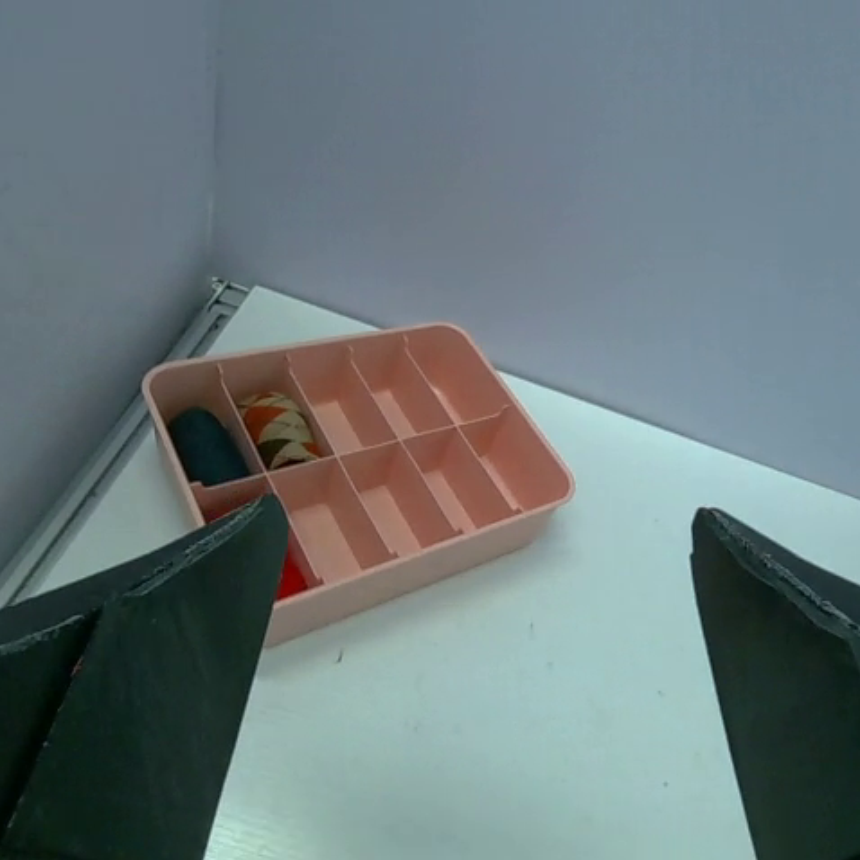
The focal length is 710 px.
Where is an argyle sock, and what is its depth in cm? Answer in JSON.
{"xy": [279, 429], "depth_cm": 58.2}
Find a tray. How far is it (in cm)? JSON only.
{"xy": [546, 483], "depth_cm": 64.9}
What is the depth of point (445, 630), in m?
0.59
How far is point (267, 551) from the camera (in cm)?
13.7
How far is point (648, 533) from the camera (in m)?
0.73
